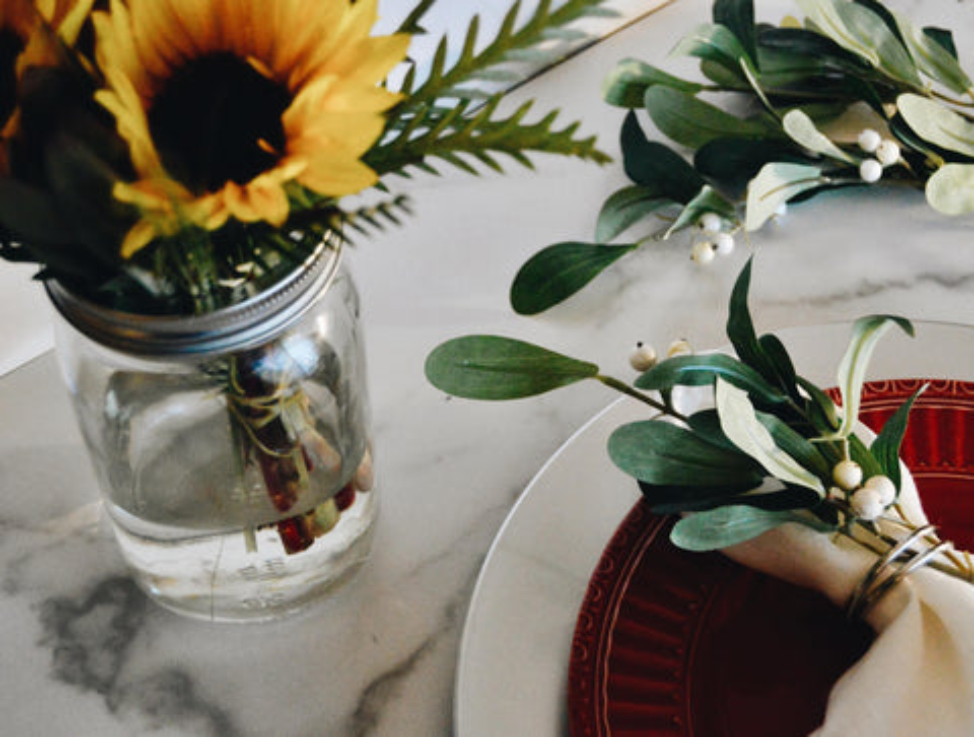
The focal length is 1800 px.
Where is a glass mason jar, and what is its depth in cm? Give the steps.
Location: (232, 443)
Opposite edges: (195, 317), (281, 614)
Span in the image = √((281 − 195)² + (614 − 317)²) = 309 px
Real span ≈ 10.0 cm
Distance = focal length × real span / span in the image = 1800 × 10.0 / 309 = 58.3 cm
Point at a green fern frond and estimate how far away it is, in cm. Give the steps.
Location: (483, 141)
Opposite edges: (374, 149), (593, 137)
Span in the image = √((593 − 374)² + (149 − 137)²) = 219 px
Real span ≈ 5.6 cm
Distance = focal length × real span / span in the image = 1800 × 5.6 / 219 = 46.0 cm
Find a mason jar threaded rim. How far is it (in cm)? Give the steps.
Location: (205, 325)
Opposite edges: (78, 329), (329, 285)
Span in the image = √((329 − 78)² + (329 − 285)²) = 255 px
Real span ≈ 7.1 cm
Distance = focal length × real span / span in the image = 1800 × 7.1 / 255 = 50.1 cm
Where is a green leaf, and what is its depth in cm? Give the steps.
Location: (502, 368)
Opposite edges: (427, 366), (597, 372)
Span in the image = √((597 − 427)² + (372 − 366)²) = 170 px
Real span ≈ 5.6 cm
Distance = focal length × real span / span in the image = 1800 × 5.6 / 170 = 59.3 cm
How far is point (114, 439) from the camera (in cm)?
58.7
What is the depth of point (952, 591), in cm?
55.1
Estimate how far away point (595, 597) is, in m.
0.593
